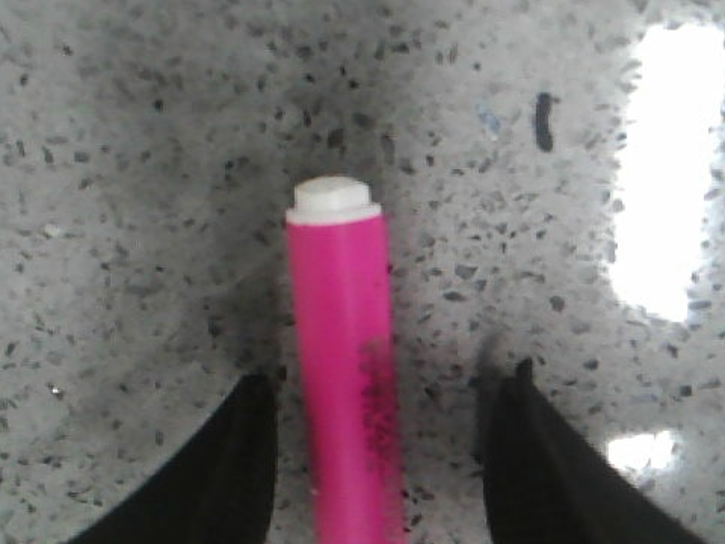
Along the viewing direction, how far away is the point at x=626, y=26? Around 4.4 in.
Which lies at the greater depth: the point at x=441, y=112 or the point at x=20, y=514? The point at x=20, y=514.
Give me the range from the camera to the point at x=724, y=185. Around 4.5 in.
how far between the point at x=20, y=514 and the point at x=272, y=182 Around 3.1 in.
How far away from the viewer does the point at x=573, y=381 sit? Around 4.9 in.
